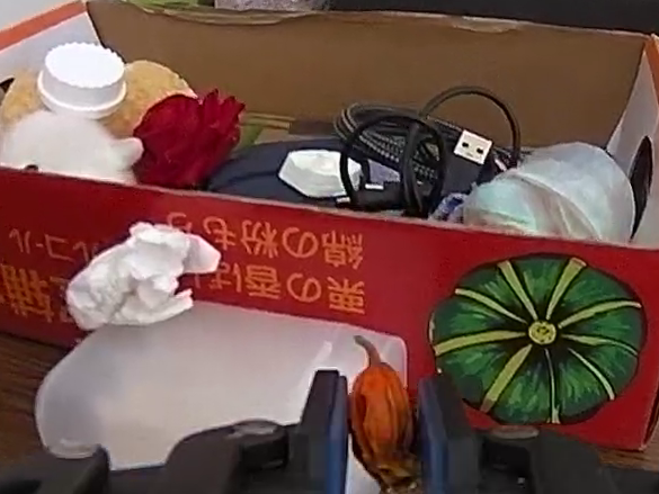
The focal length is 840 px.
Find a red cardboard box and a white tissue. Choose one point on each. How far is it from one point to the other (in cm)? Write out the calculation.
Red cardboard box: pixel (564, 333), depth ≈ 22.2 cm
White tissue: pixel (133, 283), depth ≈ 21.1 cm
Offset across the image ≈ 11.5 cm
Depth offset = 22.2 - 21.1 = 1.1 cm
Total distance = √(offset across the image² + depth offset²) = √(11.5² + 1.1²) = 11.6 cm
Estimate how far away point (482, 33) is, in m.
0.42
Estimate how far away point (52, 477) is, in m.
0.08
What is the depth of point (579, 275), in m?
0.21
